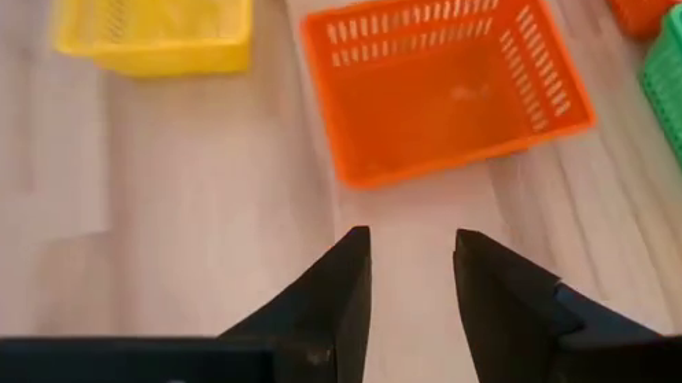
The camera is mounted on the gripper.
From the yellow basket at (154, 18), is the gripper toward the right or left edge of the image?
right
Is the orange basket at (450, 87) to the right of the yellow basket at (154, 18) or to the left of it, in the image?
right
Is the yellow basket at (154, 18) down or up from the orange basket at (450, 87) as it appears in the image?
up
